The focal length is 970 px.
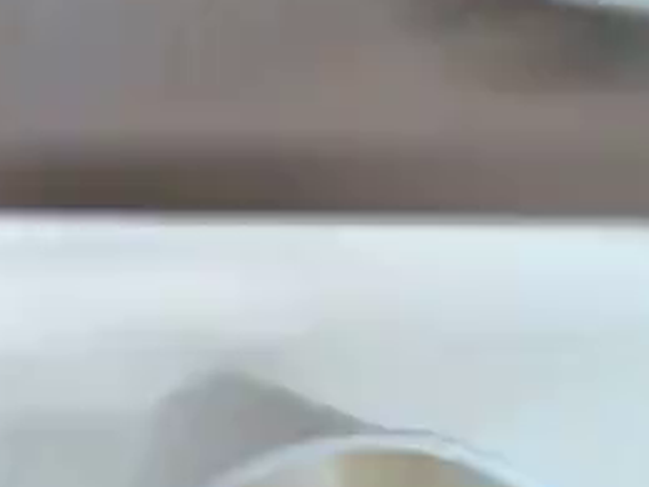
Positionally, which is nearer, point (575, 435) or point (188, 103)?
point (188, 103)

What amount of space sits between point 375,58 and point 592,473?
15.1 cm

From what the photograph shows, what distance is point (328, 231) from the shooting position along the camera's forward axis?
29.4 cm

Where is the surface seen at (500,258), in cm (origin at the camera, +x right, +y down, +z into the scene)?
(5.2, 0.5, 30.7)

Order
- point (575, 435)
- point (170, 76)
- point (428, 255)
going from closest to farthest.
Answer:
point (170, 76) → point (428, 255) → point (575, 435)

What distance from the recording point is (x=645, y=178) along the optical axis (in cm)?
31.4

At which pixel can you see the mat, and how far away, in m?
(111, 333), 0.287 m

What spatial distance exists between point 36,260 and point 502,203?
0.142 metres

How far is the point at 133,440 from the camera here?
0.295 m

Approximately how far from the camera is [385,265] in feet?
0.984

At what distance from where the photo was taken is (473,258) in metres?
0.305

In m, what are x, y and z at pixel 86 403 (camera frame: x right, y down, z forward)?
(-0.073, 0.049, 0.289)

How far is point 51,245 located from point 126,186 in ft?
0.094

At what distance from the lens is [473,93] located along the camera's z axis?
0.980 feet

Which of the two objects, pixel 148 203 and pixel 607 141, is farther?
pixel 607 141

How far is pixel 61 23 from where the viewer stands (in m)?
0.272

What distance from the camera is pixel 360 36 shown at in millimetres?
289

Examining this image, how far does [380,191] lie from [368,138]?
1.6 centimetres
